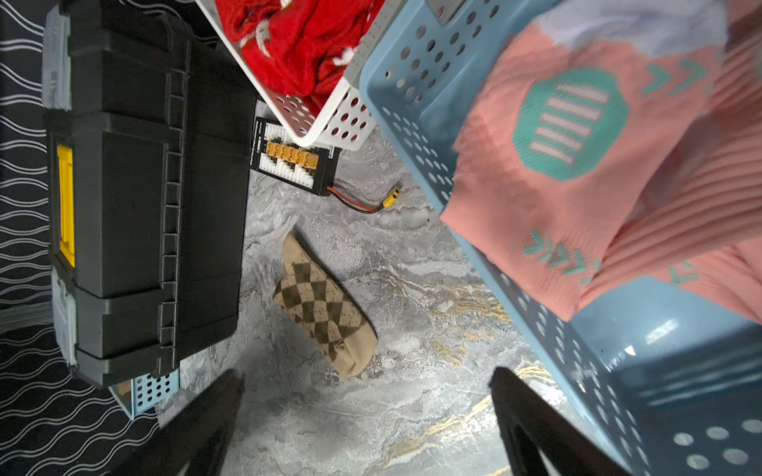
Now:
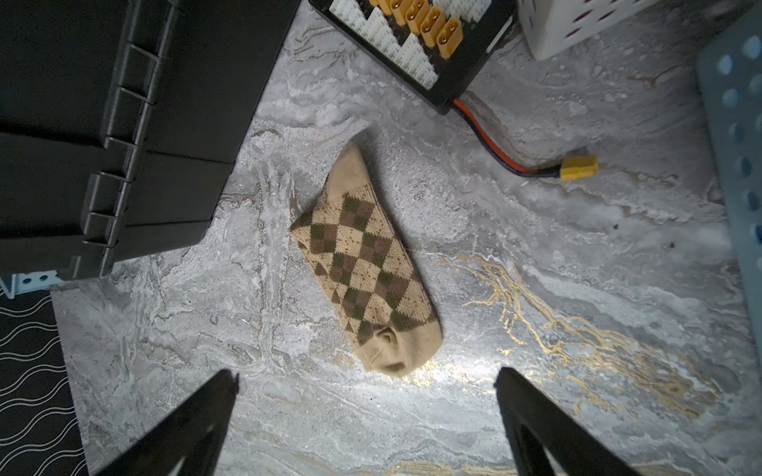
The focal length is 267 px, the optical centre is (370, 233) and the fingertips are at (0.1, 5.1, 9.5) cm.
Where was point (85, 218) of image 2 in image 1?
[159, 333]
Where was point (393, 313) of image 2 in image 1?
[338, 328]
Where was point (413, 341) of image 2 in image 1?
[354, 342]
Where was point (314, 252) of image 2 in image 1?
[289, 308]
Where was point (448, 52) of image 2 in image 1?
[314, 166]
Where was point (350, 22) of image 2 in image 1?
[269, 170]
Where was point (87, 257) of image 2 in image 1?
[164, 357]
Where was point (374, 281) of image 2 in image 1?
[326, 312]
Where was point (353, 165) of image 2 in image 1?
[291, 244]
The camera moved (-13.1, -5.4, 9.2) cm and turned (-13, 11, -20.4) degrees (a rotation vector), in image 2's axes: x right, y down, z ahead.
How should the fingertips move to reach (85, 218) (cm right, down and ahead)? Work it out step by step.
In image 1: (159, 333)
Lens distortion: small, but non-square pixels can throw off triangulation
Depth by eye ≈ 19.9 cm
Right of the camera = (x - centre x) * depth / focal length = (85 - 370) * 19.9 / 267 = -21.2 cm
Down from the camera = (y - centre y) * depth / focal length = (218 - 233) * 19.9 / 267 = -1.1 cm
From the fingertips = (right, down, depth) - fingertips = (-21.2, -1.1, 19.9) - (0.1, 5.1, 9.5) = (-21.3, -6.2, 10.4) cm
Between the fingers? no
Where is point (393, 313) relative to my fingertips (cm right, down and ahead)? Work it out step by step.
In image 1: (338, 328)
Lens distortion: small
With the camera's turn undone = (338, 328) rotated by (13, -11, 20.4) degrees = (267, 242)
Disparity in x = 267 - 393 = -126 px
Pixels from centre = 267 - 370 = -103 px
Depth = (focal length * move right - pixels from centre * move ahead) / disparity = (267 * (-13.1) - (-103) * 9.2) / (-126) = (-3497.7 - (-947.6)) / (-126) = -2550.1 / (-126) = 20.2 cm
Right of the camera ≈ 1.8 cm
Down from the camera ≈ 5.7 cm
From the fingertips = (right, down, depth) - fingertips = (1.8, 5.7, 20.2) - (0.1, 5.1, 9.5) = (1.7, 0.6, 10.7) cm
Between the fingers? no
